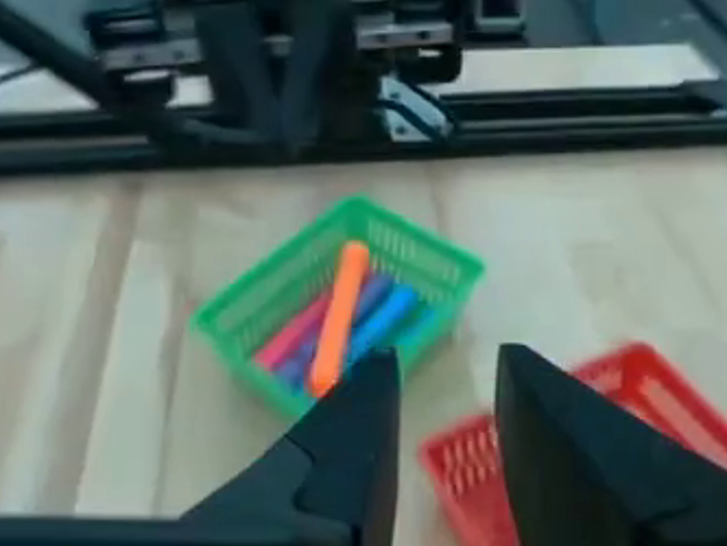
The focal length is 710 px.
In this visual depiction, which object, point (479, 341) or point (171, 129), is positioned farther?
point (171, 129)

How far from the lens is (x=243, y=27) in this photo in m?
0.303

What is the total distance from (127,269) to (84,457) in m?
0.148

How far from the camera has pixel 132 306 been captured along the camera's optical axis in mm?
483

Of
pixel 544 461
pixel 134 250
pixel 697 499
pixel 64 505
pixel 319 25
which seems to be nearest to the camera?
pixel 697 499

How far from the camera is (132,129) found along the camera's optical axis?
1.934ft

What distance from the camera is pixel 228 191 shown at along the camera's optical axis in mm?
567

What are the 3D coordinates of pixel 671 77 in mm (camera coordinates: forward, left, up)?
(672, -297, 189)

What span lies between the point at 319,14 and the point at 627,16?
2.403 m

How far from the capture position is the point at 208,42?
0.303m

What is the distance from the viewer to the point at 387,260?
1.585ft

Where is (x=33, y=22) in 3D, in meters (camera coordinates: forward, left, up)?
(0.498, 0.234, 0.178)

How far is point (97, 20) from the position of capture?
337 mm

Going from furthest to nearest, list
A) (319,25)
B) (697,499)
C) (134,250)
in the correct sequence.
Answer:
1. (134,250)
2. (319,25)
3. (697,499)

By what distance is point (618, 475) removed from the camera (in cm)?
6.6

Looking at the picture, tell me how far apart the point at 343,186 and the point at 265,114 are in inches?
10.98

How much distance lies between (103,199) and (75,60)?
109 mm

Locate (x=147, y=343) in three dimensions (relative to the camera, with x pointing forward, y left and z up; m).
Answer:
(0.462, 0.140, -0.046)

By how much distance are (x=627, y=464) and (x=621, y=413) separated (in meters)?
0.012

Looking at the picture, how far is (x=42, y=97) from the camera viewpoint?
0.637 metres

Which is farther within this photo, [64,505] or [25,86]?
[25,86]

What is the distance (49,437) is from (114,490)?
57 mm

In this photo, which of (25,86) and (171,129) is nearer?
(171,129)
